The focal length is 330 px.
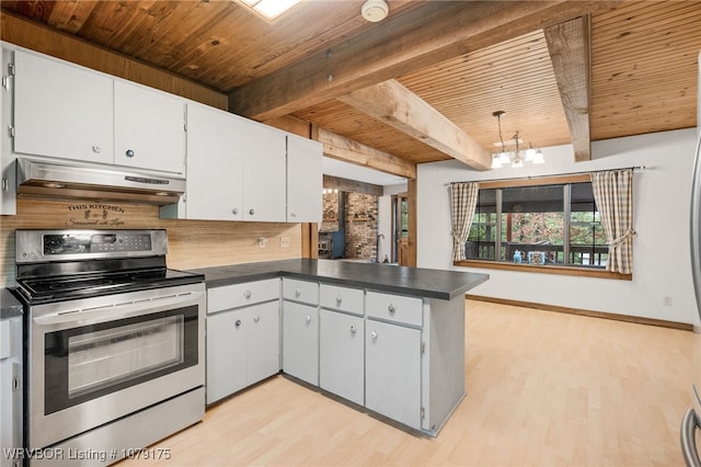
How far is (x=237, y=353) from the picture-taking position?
2.38 m

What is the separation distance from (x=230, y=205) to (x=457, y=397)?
2.21 m

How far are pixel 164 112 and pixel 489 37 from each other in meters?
2.02

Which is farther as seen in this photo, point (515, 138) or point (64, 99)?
point (515, 138)

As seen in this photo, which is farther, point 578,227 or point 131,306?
point 578,227

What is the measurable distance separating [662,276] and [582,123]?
8.96 ft

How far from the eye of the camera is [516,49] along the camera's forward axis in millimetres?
2318

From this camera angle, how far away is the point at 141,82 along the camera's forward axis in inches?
95.5

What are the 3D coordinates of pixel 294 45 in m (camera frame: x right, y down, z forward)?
(-0.38, -1.26, 2.20)

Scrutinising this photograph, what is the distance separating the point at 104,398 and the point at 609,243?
5612mm

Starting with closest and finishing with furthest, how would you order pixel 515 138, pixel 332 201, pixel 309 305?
pixel 309 305
pixel 515 138
pixel 332 201

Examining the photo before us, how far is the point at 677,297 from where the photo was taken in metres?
4.14

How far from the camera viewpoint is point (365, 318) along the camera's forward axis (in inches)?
85.2

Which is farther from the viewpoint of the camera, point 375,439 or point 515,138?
point 515,138

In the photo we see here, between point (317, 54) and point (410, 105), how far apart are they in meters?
1.09

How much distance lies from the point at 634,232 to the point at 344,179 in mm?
6096

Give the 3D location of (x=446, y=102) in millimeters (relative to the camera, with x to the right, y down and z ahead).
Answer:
(956, -1305, 3271)

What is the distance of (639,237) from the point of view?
14.3ft

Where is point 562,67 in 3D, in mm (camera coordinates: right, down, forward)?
(1305, -1021, 2020)

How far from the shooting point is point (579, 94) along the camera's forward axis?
2.39 metres

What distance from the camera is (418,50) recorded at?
1.82m

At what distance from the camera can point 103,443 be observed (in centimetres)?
169

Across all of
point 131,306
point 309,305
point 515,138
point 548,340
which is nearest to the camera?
point 131,306
